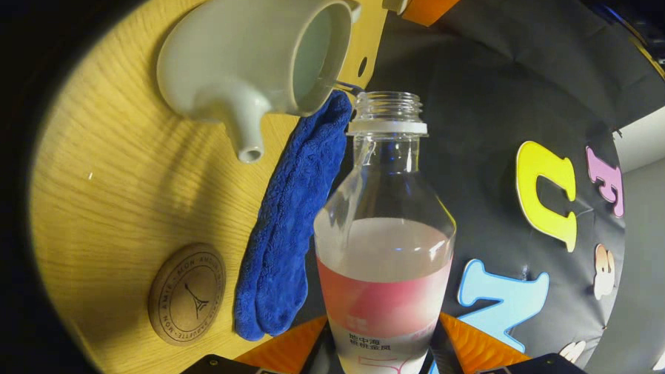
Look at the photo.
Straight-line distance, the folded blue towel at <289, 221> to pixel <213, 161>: 0.126 m.
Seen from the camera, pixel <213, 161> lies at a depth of 0.148 m.
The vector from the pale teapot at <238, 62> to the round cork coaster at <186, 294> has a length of 0.149 m.
